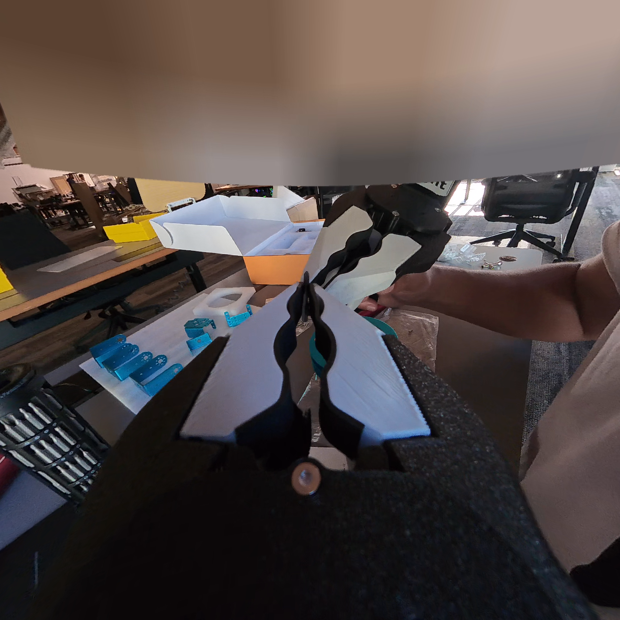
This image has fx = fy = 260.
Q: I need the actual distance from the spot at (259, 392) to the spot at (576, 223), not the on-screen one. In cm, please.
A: Around 293.4 centimeters
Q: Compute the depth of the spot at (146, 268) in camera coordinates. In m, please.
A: Around 1.291 meters
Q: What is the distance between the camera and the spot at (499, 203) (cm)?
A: Around 198.9 centimeters
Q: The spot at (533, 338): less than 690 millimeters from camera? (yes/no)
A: Yes
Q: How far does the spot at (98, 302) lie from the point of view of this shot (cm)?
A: Around 111.4 centimeters
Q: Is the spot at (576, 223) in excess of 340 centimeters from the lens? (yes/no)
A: No
